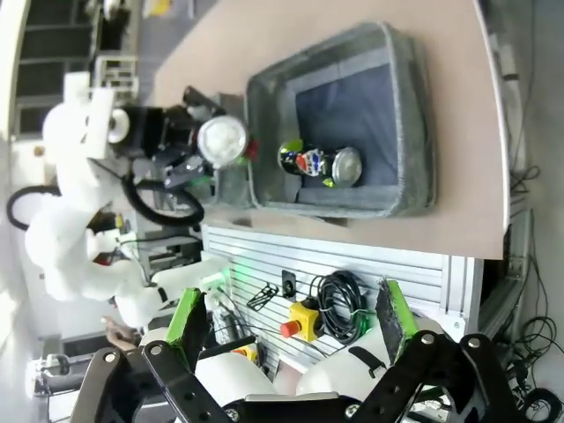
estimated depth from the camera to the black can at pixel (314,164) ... 45 cm
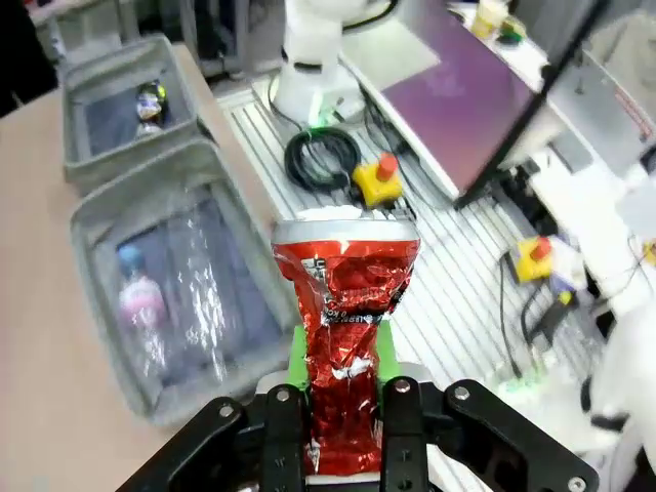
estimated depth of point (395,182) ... 71 cm
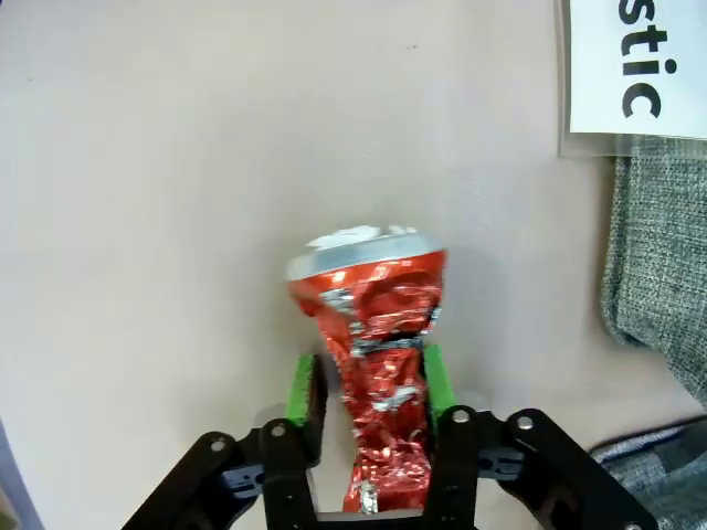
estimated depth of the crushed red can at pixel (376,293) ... 11 cm
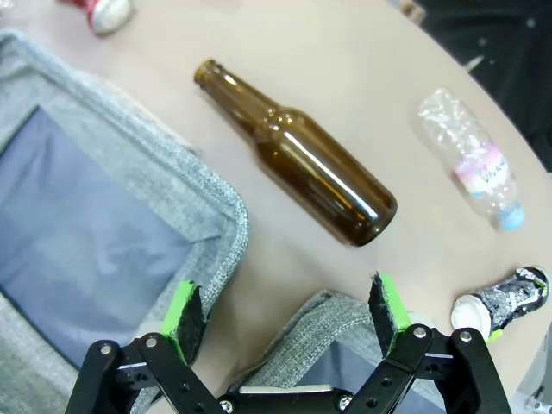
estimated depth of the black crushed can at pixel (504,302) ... 25 cm
